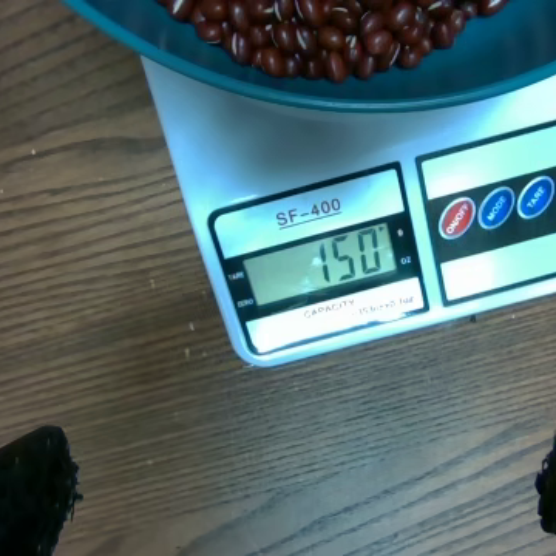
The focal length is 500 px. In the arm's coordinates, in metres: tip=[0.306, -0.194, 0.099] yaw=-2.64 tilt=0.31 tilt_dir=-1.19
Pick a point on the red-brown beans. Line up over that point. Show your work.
Red-brown beans: pixel (318, 23)
Spot straight below the gripper: (308, 332)
Offset right in the image ≈ 0.001 m
Offset up in the image ≈ 0.094 m
Image right, in the arm's axes = (cos(yaw), sin(yaw)) = (cos(-2.64), sin(-2.64)) = (-0.877, -0.481)
Image up, in the arm's axes = (-sin(yaw), cos(yaw)) = (0.481, -0.877)
Move = offset right × image right + offset up × image up = 0.001 × (-0.877, -0.481) + 0.094 × (0.481, -0.877) = (0.044, -0.083) m
Goal = tip + move = (0.306, -0.194) + (0.044, -0.083) = (0.350, -0.277) m
Distance to move = √(0.044² + (-0.083)²) = 0.094 m
Lined up before the move (within 0.02 m)? 0.094 ≥ 0.02, so no
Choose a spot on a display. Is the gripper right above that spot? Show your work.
Display: pixel (318, 267)
Spot straight below the gripper: (308, 332)
Offset right in the image ≈ 0.003 m
Offset up in the image ≈ 0.024 m
Image right, in the arm's axes = (cos(yaw), sin(yaw)) = (cos(-2.64), sin(-2.64)) = (-0.877, -0.481)
Image up, in the arm's axes = (-sin(yaw), cos(yaw)) = (0.481, -0.877)
Move = offset right × image right + offset up × image up = 0.003 × (-0.877, -0.481) + 0.024 × (0.481, -0.877) = (0.009, -0.022) m
Goal = tip + move = (0.306, -0.194) + (0.009, -0.022) = (0.315, -0.216) m
Distance to move = √(0.009² + (-0.022)²) = 0.024 m
Lined up (within 0.02 m)? 0.024 ≥ 0.02, so no
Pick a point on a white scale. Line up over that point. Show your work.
White scale: pixel (519, 269)
Spot straight below the gripper: (308, 332)
Offset right in the image ≈ 0.077 m
Offset up in the image ≈ 0.024 m
Image right, in the arm's axes = (cos(yaw), sin(yaw)) = (cos(-2.64), sin(-2.64)) = (-0.877, -0.481)
Image up, in the arm's axes = (-sin(yaw), cos(yaw)) = (0.481, -0.877)
Move = offset right × image right + offset up × image up = 0.077 × (-0.877, -0.481) + 0.024 × (0.481, -0.877) = (-0.056, -0.058) m
Goal = tip + move = (0.306, -0.194) + (-0.056, -0.058) = (0.250, -0.252) m
Distance to move = √((-0.056)² + (-0.058)²) = 0.081 m
Lined up before the move (within 0.02 m)? 0.081 ≥ 0.02, so no
